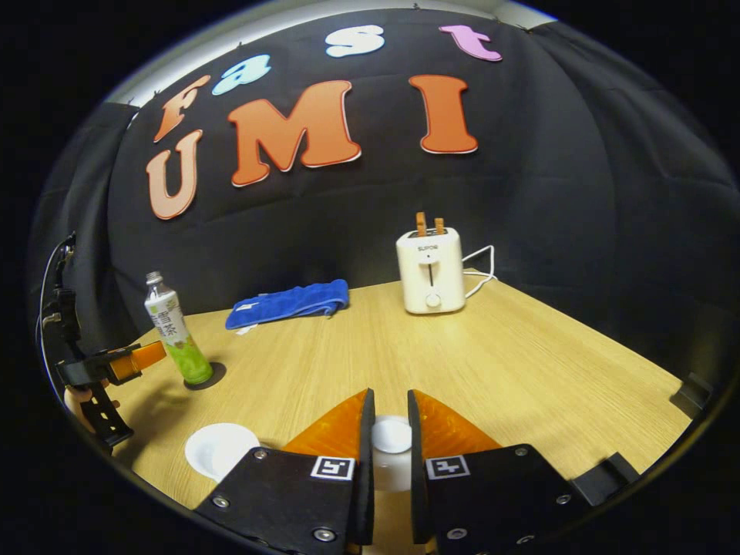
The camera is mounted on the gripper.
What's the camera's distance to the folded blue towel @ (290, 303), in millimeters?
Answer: 624 mm.
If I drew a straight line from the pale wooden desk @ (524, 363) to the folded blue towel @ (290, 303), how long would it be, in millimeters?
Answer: 555 mm.
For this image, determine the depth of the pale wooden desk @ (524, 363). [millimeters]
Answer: 255 mm.
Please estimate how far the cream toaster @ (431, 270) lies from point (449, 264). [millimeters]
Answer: 38 mm.
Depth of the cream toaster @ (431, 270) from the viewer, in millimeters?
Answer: 453 mm.
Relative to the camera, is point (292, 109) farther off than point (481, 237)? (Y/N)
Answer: N.
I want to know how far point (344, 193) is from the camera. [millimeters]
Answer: 621 mm.
